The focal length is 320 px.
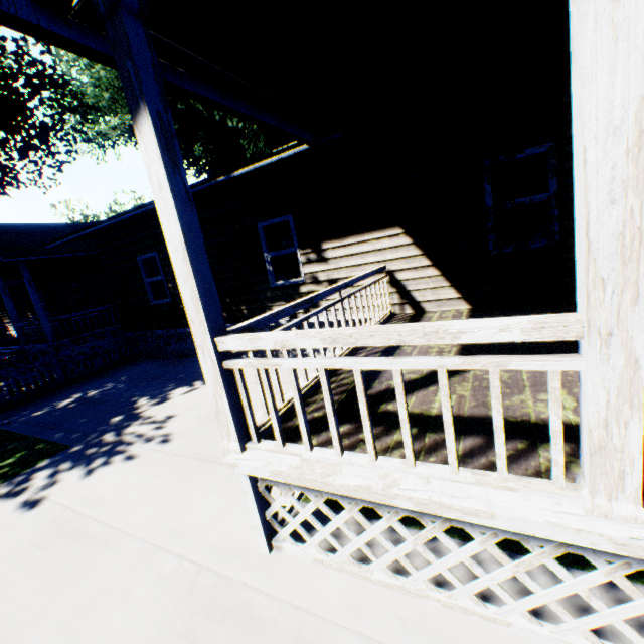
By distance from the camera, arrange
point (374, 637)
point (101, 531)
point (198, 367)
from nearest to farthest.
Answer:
point (374, 637) < point (101, 531) < point (198, 367)

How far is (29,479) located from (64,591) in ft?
9.96

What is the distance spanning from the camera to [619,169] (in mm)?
1228

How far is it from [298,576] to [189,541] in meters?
1.28

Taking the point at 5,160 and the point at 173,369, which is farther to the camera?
the point at 5,160

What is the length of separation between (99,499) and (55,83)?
23.9m

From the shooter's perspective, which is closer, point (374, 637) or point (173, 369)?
point (374, 637)

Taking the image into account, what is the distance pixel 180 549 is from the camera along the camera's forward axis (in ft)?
10.5

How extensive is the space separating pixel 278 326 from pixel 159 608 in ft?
21.0

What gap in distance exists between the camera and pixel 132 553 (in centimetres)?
326

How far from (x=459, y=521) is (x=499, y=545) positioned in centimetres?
97

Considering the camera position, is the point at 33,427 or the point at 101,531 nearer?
the point at 101,531

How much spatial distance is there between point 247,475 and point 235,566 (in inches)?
35.2

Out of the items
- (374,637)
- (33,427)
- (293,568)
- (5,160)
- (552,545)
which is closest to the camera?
(552,545)

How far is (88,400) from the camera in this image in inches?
329

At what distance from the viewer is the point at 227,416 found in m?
2.68

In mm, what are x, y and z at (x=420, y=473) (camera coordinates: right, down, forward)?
(622, 961, 2043)

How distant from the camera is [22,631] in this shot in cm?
269

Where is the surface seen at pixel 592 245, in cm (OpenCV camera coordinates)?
(111, -32, 132)

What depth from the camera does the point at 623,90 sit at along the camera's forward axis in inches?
45.9

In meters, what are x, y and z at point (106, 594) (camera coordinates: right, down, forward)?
(-1.93, 2.43, 2.88)

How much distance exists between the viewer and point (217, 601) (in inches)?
103

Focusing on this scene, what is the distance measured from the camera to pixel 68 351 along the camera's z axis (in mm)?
10227
